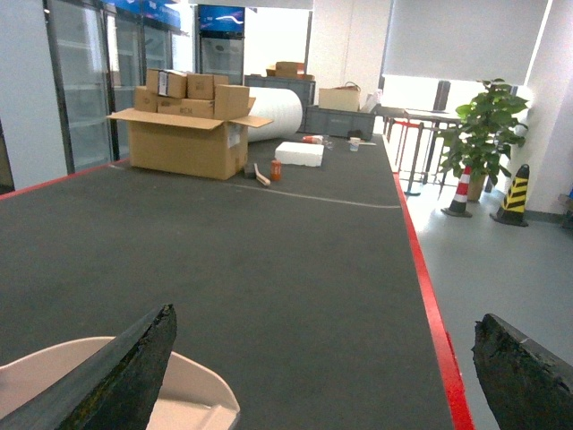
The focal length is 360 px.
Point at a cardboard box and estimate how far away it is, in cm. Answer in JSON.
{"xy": [164, 82], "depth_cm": 145.2}
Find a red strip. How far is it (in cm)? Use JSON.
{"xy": [439, 326], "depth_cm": 69.5}
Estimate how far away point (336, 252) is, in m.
0.975
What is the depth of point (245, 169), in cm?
160.3
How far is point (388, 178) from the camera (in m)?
1.827
